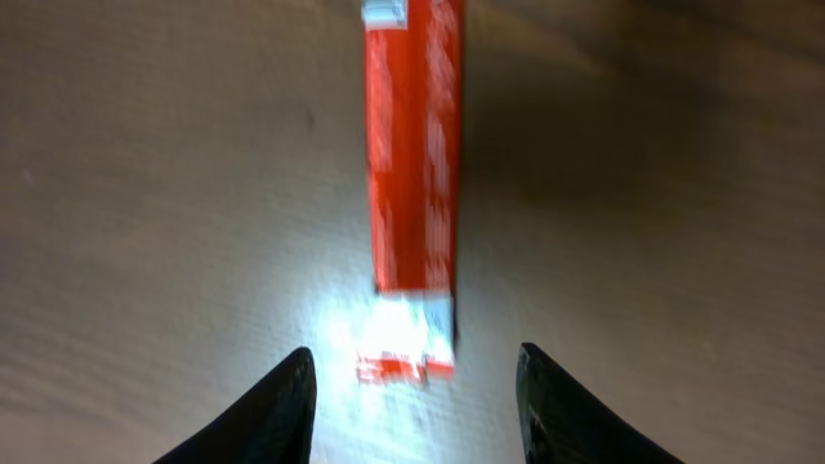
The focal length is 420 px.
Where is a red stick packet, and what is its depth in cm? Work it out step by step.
Position in the image: (414, 27)
Edge pixels: (369, 189), (456, 190)
Apparent span = sqrt((456 - 369)^2 + (190 - 189)^2) = 87 px
True span: about 2.8 cm
Distance from the camera = focal length * true span / apparent span = 420 * 2.8 / 87 = 13.5 cm
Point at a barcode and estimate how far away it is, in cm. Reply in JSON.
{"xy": [388, 19], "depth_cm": 12.6}
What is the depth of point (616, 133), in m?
0.132
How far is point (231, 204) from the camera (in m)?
0.153
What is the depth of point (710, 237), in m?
0.133
